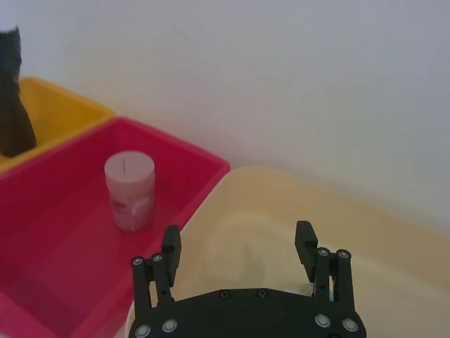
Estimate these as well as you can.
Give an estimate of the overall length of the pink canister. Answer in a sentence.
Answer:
It's about 9.3 cm long.
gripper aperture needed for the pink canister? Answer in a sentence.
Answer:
It measures about 4.6 cm.
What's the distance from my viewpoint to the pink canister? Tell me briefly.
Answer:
27.7 cm or so.
